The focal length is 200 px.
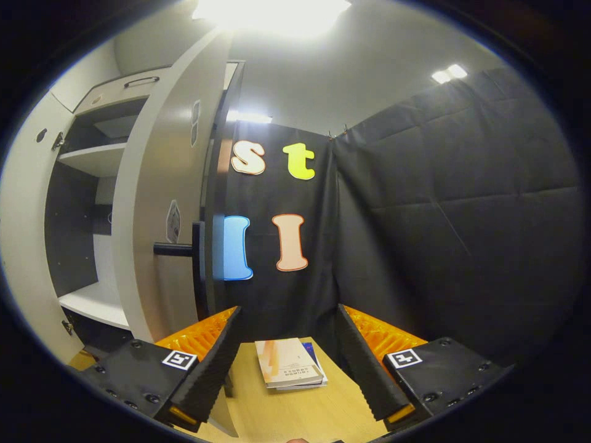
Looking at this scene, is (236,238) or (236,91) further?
(236,238)

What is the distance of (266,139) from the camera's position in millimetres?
1035

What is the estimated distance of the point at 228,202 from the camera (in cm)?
85.0

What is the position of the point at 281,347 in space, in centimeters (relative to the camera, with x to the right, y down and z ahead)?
(-4.8, 53.3, 58.2)

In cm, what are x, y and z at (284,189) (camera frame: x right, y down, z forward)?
(-5.9, -18.9, 101.0)

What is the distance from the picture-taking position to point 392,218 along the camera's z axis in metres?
0.77

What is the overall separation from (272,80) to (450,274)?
2.05 m

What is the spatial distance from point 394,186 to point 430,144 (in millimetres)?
274

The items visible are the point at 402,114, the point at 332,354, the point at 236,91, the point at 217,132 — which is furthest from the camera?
the point at 332,354

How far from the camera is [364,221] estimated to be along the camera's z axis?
3.027ft

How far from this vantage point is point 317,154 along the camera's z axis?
1.18 m

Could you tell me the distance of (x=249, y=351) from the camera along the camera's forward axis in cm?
66.3

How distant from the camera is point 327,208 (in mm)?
1110

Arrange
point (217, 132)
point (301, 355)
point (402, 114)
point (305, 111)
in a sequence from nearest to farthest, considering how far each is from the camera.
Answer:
point (217, 132)
point (301, 355)
point (402, 114)
point (305, 111)

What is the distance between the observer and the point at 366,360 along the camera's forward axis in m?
0.07

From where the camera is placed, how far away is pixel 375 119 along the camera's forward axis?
2.869ft

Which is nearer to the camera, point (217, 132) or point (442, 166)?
point (217, 132)

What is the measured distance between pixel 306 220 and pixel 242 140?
612mm

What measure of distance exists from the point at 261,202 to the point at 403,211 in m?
0.65

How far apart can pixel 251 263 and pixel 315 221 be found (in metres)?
0.43

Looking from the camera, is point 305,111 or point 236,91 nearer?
point 236,91

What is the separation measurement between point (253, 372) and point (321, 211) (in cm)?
96.3

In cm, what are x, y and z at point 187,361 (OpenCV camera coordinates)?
(-4.8, 7.2, 5.5)
